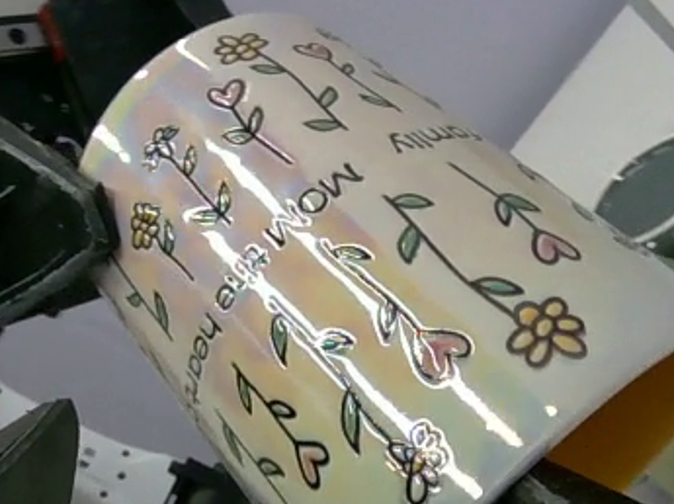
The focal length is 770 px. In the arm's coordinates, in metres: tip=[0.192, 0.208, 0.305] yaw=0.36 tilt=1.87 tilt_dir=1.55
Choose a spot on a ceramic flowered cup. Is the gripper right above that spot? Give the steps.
Ceramic flowered cup: pixel (397, 309)
Going straight down, the gripper lands at: (248, 393)
Offset right in the image ≈ 0.038 m
Offset up in the image ≈ -0.028 m (measured parallel to the ground, though from here the point appears above the landing spot)
Image right, in the arm's axes = (cos(yaw), sin(yaw)) = (cos(0.36), sin(0.36)) = (0.936, 0.352)
Image up, in the arm's axes = (-sin(yaw), cos(yaw)) = (-0.352, 0.936)
Move = offset right * image right + offset up * image up = 0.038 * (0.936, 0.352) + (-0.028) * (-0.352, 0.936) = (0.045, -0.013) m
Goal = tip + move = (0.192, 0.208) + (0.045, -0.013) = (0.237, 0.195) m
Length of the move = sqrt(0.045^2 + (-0.013)^2) = 0.047 m
Lined up (within 0.02 m)? 0.047 >= 0.02, so no
